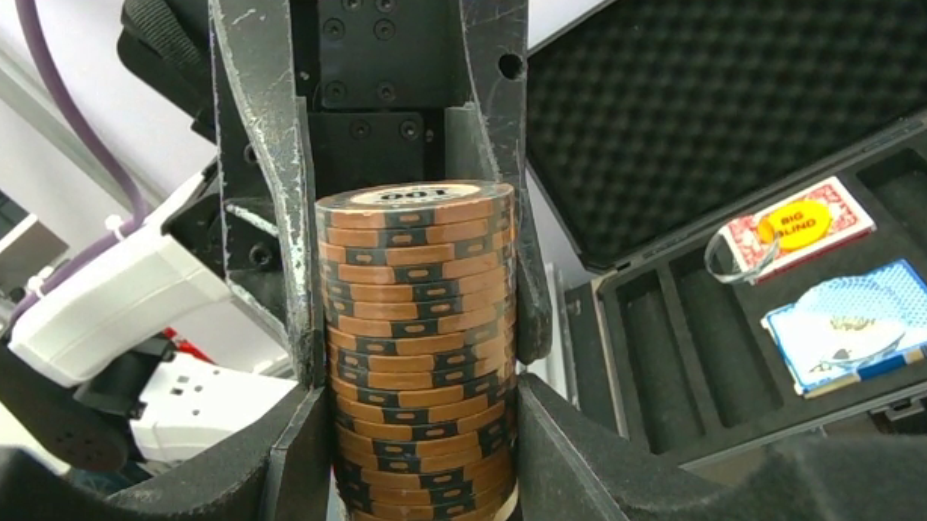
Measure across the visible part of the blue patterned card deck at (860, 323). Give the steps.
Physical size ≈ 6.4 cm
Endpoints: (844, 277), (879, 374)
Size in the image = √((879 − 844)² + (374 − 277)²) = 103 px
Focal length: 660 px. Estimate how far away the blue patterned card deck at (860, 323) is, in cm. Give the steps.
Distance from the camera = focal length × physical size / size in the image = 660 × 6.4 / 103 = 41.0 cm
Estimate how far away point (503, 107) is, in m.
0.17
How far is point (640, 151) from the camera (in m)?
0.58
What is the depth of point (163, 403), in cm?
45.5
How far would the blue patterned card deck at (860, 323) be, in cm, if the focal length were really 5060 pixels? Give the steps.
Distance from the camera = focal length × physical size / size in the image = 5060 × 6.4 / 103 = 314.4 cm
